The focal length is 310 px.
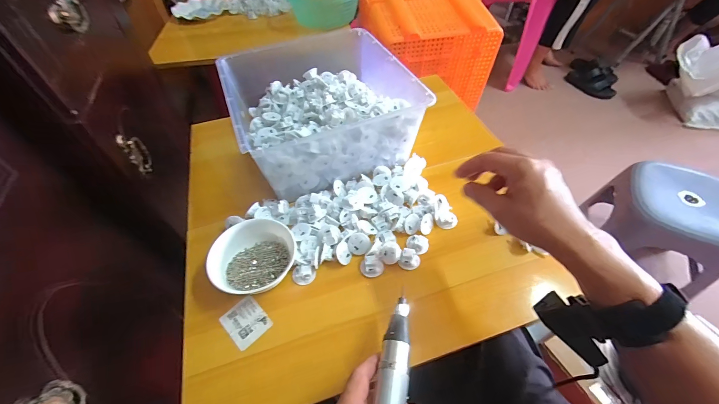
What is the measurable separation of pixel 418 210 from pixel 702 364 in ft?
1.09

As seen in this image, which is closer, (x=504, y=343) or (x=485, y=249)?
(x=504, y=343)

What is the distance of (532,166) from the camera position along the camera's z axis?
0.30 metres

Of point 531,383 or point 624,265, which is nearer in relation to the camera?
point 624,265

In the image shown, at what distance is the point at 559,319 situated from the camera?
0.31m

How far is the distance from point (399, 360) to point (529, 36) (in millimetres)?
1492

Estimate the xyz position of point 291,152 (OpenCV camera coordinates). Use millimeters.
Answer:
(-105, -77, 479)

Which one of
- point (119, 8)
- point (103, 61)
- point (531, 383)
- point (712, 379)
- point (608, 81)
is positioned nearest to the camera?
point (712, 379)

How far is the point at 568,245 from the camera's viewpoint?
0.912 feet

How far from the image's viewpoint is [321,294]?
466 millimetres

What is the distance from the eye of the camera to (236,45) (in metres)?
0.93

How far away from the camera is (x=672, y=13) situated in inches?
52.77

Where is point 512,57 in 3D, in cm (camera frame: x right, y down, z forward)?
(70.1, -66.0, 141.9)

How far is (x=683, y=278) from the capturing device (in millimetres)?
862

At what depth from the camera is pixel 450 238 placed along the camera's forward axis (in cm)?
48.5

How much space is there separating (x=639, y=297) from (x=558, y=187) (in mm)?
111

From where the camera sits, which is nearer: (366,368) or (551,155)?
(366,368)

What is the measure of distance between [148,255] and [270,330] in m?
0.36

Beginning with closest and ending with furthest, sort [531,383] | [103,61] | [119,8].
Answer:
1. [531,383]
2. [103,61]
3. [119,8]

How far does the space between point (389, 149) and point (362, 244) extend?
0.18 m

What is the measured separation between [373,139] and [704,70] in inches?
57.23

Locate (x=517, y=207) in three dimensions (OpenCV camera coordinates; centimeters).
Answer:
(15.5, 0.5, 30.5)

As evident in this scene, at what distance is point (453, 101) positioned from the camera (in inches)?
28.81
